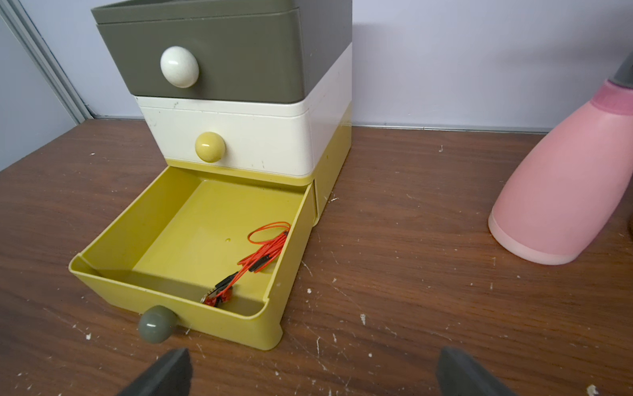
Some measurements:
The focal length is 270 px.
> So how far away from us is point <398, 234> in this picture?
about 32.0 cm
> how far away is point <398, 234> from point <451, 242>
about 5.7 cm
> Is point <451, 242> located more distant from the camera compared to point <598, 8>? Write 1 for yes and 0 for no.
0
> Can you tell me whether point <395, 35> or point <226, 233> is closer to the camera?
point <226, 233>
